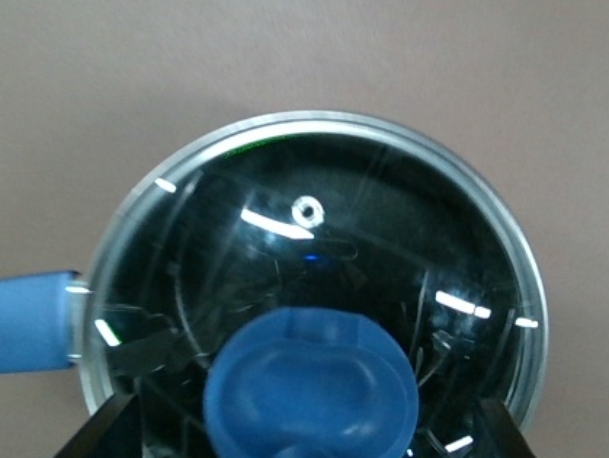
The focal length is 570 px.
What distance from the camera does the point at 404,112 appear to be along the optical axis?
27.8cm

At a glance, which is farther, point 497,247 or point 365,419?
point 497,247

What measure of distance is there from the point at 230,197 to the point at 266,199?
1.3cm

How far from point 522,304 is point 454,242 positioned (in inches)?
1.34

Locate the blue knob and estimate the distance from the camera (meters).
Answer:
(313, 400), 0.167 meters

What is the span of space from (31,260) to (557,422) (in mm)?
293

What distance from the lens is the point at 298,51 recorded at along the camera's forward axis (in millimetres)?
274

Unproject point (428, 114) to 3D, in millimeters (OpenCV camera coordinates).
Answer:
(62, -58, 278)

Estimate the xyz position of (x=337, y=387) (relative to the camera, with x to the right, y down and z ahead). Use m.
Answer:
(0.010, 0.046, 0.167)

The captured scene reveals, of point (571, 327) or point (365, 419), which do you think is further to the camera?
point (571, 327)

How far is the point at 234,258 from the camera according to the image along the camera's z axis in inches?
7.80

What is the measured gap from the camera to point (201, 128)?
282mm

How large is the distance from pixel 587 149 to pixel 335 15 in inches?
5.77

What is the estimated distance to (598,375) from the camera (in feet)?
0.991

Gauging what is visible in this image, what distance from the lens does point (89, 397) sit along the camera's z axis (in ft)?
0.691

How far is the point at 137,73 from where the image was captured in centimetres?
27.8

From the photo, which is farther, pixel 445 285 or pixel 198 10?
pixel 198 10

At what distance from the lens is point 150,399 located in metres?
0.206
